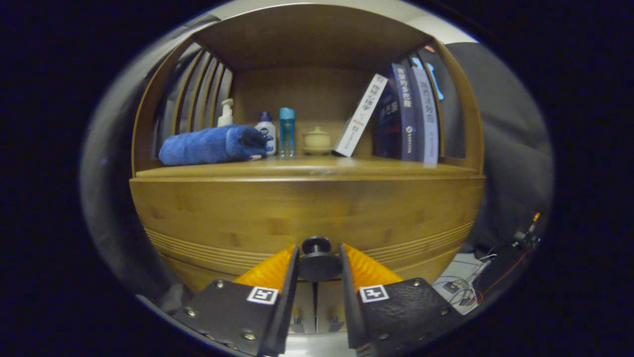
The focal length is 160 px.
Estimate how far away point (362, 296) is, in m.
0.062
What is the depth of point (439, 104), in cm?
24.6
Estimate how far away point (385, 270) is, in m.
0.096
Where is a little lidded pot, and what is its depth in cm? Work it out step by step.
Position in the image: (317, 140)
Edge pixels: (303, 141), (331, 140)
Size in pixels = √((331 - 303)² + (141 - 140)²) = 28 px
Real size ≈ 7.0 cm
Distance from the camera = focal length × real size / size in pixels = 160 × 7.0 / 28 = 40.0 cm
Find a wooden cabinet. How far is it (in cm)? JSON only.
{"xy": [306, 212], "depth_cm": 14.8}
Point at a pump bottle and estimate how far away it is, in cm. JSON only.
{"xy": [227, 112], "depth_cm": 32.7}
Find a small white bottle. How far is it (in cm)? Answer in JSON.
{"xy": [266, 130], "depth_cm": 38.7}
